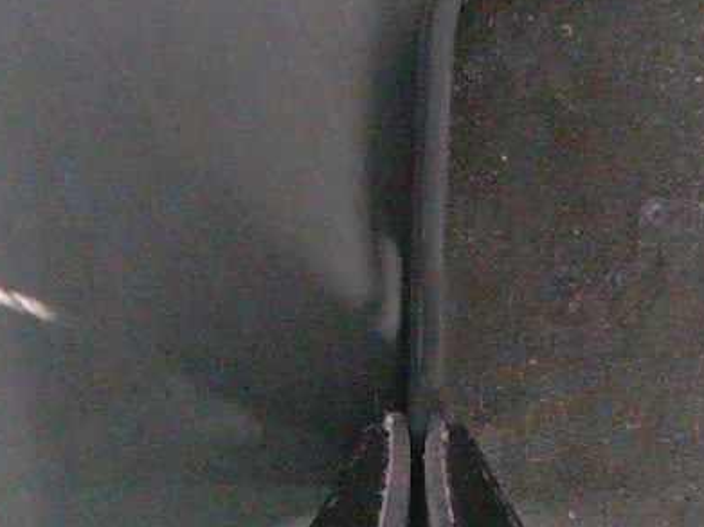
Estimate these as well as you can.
Question: Give the depth of the spot at x=616, y=261 relative to the camera. Roughly is fine.
Answer: ~4 inches.

Question: From this vantage point, how far off is the spot at x=452, y=358? Roughly is fine.
Answer: ~4 inches.

Question: Estimate how far from the lens the spot at x=618, y=375 is. Roughly is fine.
Answer: ~4 inches.

